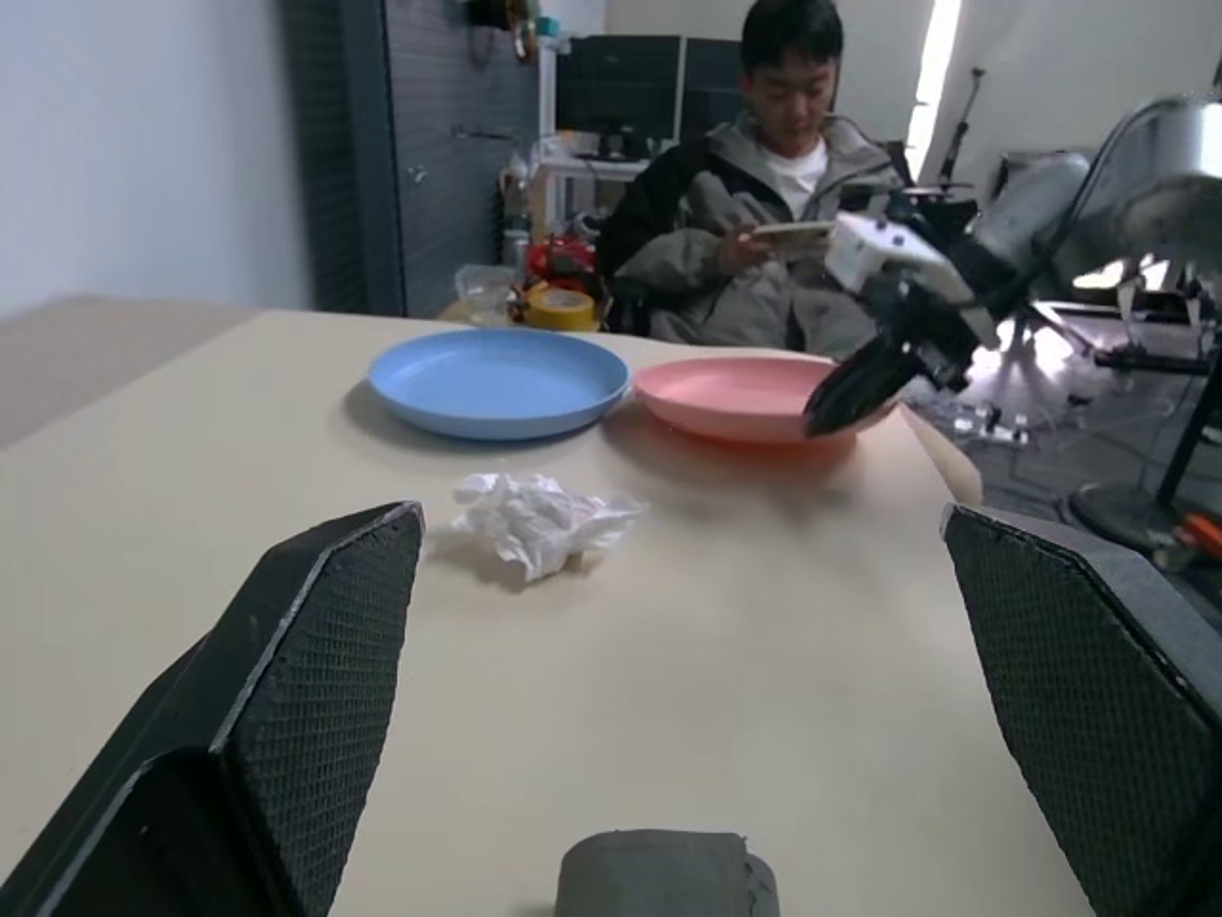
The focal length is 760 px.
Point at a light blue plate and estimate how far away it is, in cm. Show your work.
Pixel: (566, 390)
Edge pixels: (373, 385), (625, 385)
Span in the image = 625 − 373 = 252 px
Physical span ≈ 18.7 cm
Distance from the camera = focal length × physical span ÷ span in the image = 760 × 18.7 ÷ 252 = 56.4 cm
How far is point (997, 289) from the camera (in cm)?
42.0
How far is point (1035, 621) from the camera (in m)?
0.082
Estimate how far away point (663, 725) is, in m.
0.285
